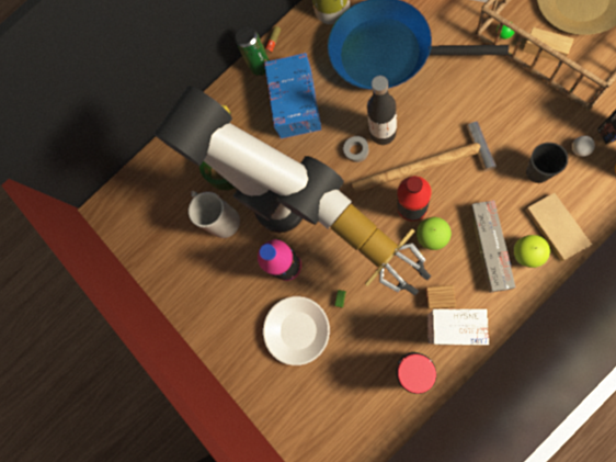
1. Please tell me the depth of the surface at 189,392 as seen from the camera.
93.0cm
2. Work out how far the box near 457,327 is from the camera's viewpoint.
87.8cm
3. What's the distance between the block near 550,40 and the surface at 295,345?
87.1cm
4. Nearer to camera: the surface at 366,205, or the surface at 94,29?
The surface at 94,29
